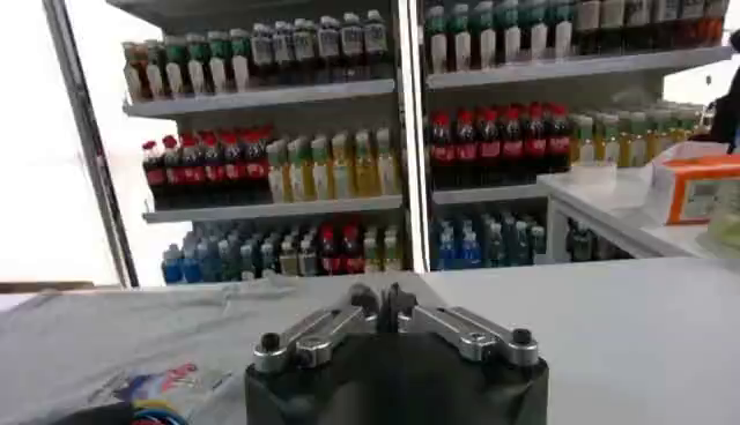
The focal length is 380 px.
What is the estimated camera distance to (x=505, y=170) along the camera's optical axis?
3.994 ft

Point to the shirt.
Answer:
(104, 340)

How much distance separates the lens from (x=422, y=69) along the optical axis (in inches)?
41.50

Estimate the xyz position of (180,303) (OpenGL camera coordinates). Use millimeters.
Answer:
(-240, -103, -473)

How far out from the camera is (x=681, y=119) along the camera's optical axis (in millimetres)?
1137

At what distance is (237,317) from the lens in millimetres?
429

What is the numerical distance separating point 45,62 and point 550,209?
230.7 centimetres

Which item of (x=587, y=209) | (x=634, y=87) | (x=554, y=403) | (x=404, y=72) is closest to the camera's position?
(x=554, y=403)

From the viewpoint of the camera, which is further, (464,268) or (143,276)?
(143,276)

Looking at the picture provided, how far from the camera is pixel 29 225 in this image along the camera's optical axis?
2.060 m

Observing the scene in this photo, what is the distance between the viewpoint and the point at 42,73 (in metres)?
1.826

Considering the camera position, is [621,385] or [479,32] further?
[479,32]

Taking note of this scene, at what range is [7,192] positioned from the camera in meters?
2.012

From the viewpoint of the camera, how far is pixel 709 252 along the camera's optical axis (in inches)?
19.54

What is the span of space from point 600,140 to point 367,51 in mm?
762

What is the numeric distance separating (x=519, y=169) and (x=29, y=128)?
2321mm

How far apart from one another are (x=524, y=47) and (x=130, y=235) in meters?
2.048

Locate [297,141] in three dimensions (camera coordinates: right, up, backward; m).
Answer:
(-0.254, 0.259, -1.266)
